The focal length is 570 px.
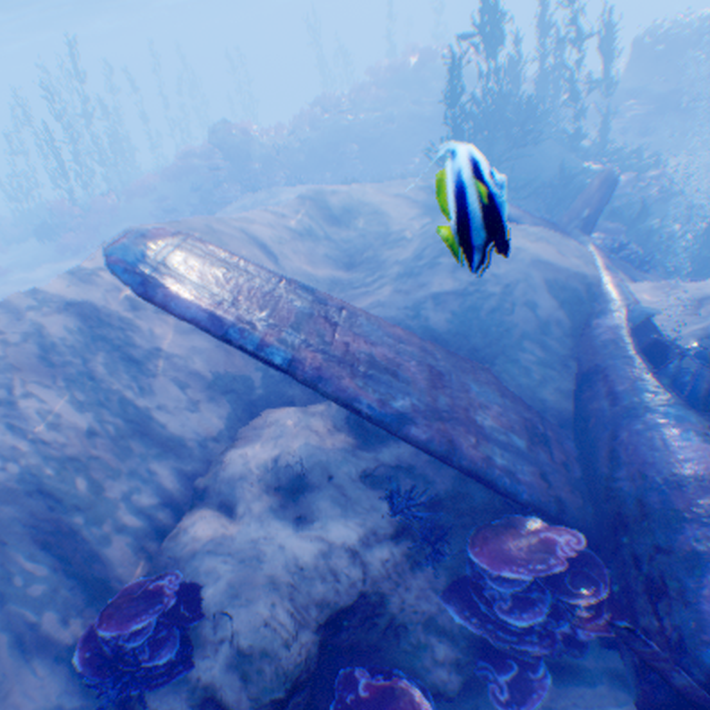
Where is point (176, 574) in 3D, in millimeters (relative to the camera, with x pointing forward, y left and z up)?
(5412, 1779, -2173)

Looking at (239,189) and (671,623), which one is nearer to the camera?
(671,623)

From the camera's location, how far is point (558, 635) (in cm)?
559

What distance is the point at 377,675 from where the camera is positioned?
16.7 ft

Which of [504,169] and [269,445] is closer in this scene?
[269,445]

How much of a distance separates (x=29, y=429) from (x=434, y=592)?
193 inches

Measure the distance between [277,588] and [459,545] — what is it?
7.43ft

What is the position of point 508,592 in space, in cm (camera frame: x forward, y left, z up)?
(577, -145, -233)

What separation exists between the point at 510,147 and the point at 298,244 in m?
8.27

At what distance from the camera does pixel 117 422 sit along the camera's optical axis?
694 cm

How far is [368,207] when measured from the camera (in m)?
13.3

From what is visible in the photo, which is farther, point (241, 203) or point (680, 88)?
point (680, 88)

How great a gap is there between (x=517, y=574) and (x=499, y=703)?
1.28 metres

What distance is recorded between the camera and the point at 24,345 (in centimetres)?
682

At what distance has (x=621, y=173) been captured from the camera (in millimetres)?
17597

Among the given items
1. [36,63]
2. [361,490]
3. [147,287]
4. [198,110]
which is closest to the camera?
[147,287]

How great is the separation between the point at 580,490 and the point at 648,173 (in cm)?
1380

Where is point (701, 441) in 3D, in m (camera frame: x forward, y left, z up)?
(6.53, -3.57, -0.93)

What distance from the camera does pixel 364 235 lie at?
12.4 metres

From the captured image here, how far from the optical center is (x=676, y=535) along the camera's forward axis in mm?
5656

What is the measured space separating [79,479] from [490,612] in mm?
4686

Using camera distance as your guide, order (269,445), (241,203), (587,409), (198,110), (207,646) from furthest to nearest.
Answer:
(198,110) → (241,203) → (587,409) → (269,445) → (207,646)

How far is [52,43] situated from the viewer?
6076cm
